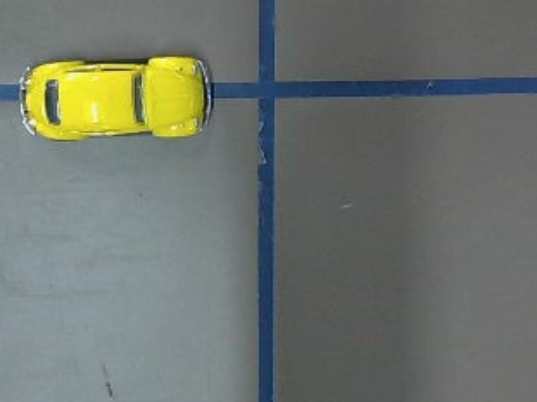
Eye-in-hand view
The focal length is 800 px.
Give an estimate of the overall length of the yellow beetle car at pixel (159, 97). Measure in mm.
113 millimeters
